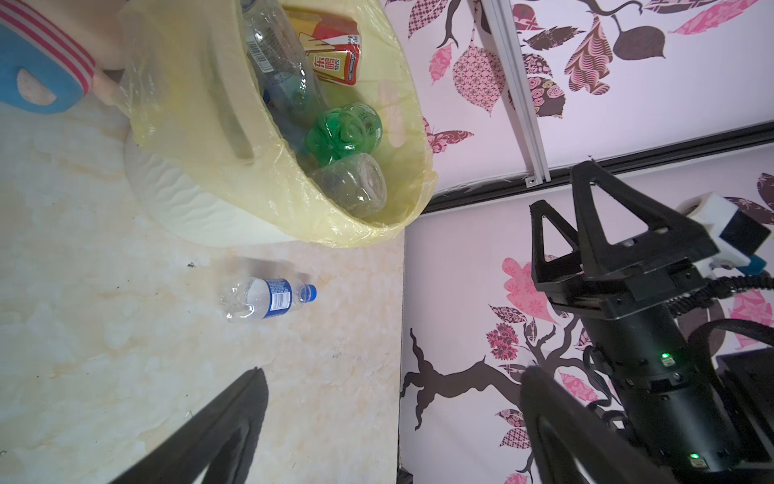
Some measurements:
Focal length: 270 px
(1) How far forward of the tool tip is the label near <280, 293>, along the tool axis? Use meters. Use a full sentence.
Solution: Counting only the direction the gripper points, the label near <280, 293> is ahead of the jaw tips by 0.280 m.
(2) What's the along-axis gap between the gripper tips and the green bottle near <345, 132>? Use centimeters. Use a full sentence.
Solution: The fingertips would come level with the green bottle near <345, 132> after a forward move of 21.9 cm.
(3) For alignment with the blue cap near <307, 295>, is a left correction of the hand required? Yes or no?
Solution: yes
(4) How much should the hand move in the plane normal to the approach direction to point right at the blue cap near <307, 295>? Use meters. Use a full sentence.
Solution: To line the gripper up with the blue cap near <307, 295> in its own frame, it should move 0.149 m to the left and 0.233 m down.
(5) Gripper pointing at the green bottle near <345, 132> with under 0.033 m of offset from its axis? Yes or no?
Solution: no
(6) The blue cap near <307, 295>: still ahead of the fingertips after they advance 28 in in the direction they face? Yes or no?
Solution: no
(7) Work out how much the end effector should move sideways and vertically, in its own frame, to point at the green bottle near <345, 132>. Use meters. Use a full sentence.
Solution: Aligning the claw with the green bottle near <345, 132> in the end effector's frame takes 0.042 m to the left and 0.049 m up.
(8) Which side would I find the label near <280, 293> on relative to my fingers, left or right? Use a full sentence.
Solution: Compared with the jaws, the label near <280, 293> is off to the left.
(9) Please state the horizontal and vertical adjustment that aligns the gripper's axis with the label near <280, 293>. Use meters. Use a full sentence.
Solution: The in-plane displacement from the gripper axis to the label near <280, 293> amounts to 0.171 m to the left and 0.186 m down.
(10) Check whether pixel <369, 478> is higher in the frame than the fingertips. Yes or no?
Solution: No.
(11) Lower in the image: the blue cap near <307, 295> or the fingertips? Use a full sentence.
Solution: The fingertips are lower in the image.
